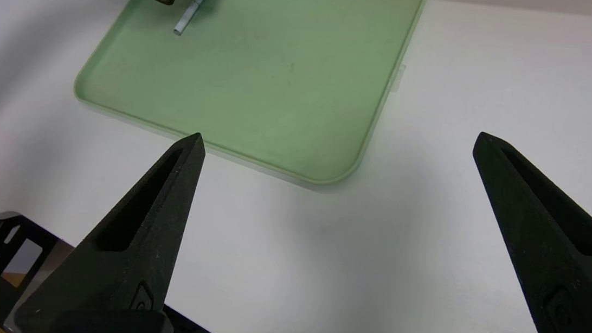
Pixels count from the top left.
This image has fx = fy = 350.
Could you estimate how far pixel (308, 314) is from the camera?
273 mm
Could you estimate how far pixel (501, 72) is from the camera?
295 mm
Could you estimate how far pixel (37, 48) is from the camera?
522 mm
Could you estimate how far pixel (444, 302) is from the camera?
247 mm
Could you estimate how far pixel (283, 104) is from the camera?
349 mm
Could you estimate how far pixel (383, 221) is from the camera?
281 mm
